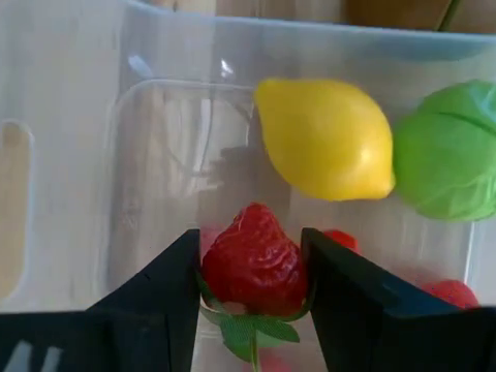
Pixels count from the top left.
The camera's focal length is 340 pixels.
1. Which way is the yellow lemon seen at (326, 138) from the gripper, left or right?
Right, that's it.
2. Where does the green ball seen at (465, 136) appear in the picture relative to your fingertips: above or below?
The green ball seen at (465, 136) appears above the fingertips in the picture.
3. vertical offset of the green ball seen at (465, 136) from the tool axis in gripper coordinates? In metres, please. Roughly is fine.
The gripper's vertical error to the green ball seen at (465, 136), expressed in its own frame, is 0.03 metres up.
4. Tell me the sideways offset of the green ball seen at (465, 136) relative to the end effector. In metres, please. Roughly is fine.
Estimate: 0.07 metres to the right.
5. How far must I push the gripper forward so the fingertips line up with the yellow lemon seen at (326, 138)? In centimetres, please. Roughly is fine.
About 2 centimetres, forward only.
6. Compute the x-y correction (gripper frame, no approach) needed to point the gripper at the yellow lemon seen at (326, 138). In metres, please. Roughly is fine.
It's 0.03 metres to the right and 0.03 metres up.
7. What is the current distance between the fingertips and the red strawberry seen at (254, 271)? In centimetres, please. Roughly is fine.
2 centimetres, roughly.
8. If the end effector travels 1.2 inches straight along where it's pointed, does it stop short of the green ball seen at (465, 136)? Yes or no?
no
